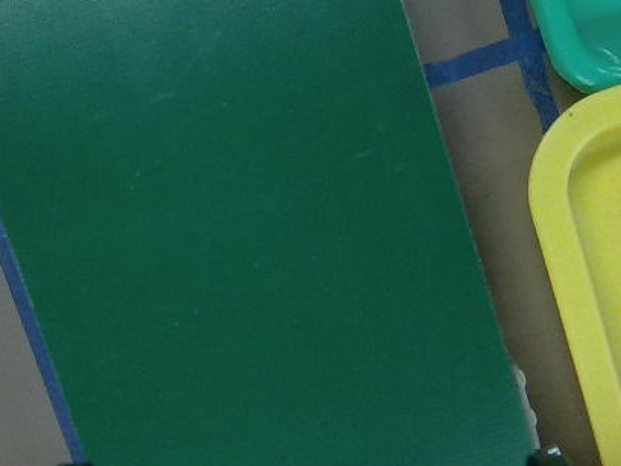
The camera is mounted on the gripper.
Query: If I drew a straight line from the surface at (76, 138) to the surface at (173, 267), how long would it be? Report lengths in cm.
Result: about 5.4 cm
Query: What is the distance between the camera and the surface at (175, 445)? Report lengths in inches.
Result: about 9.6 in
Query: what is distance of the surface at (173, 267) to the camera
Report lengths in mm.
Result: about 236 mm
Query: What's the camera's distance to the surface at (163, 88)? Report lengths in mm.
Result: about 228 mm
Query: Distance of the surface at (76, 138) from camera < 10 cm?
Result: no
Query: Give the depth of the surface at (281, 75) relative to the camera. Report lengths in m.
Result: about 0.228 m
